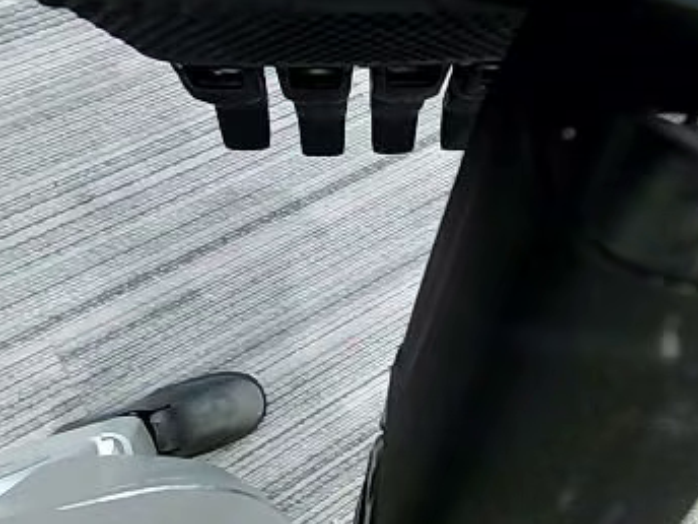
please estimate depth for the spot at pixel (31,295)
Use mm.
The spot at pixel (31,295) sits about 583 mm away.
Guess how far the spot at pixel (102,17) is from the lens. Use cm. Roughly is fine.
The camera is 7 cm from the spot at pixel (102,17).
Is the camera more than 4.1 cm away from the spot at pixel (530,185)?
yes
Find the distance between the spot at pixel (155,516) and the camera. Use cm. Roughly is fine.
The camera is 14 cm from the spot at pixel (155,516).
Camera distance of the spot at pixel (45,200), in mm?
I'd say 595 mm.
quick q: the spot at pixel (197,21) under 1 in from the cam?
no
